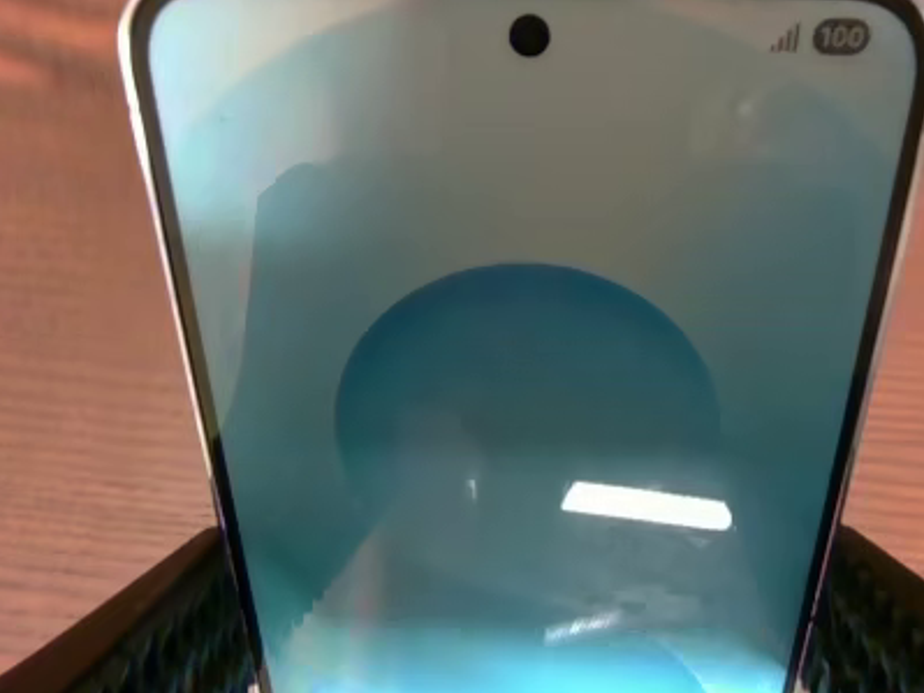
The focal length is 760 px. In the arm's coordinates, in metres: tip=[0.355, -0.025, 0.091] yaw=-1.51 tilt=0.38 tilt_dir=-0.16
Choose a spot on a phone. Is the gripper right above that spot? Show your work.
Phone: pixel (531, 177)
Where the gripper would land: (533, 570)
Gap right in the picture ~ -0.002 m
Gap up in the picture ~ 0.047 m
Picture right, in the arm's axes = (cos(yaw), sin(yaw)) = (cos(-1.51), sin(-1.51)) = (0.061, -0.998)
Picture up, in the arm's axes = (-sin(yaw), cos(yaw)) = (0.998, 0.061)
Move = gap right * picture right + gap up * picture up = -0.002 * (0.061, -0.998) + 0.047 * (0.998, 0.061) = (0.047, 0.005) m
New position = tip + move = (0.355, -0.025) + (0.047, 0.005) = (0.402, -0.020) m
Distance to move = sqrt(0.047**2 + 0.005**2) = 0.047 m
Lined up (within 0.02 m)? 0.047 >= 0.02, so no
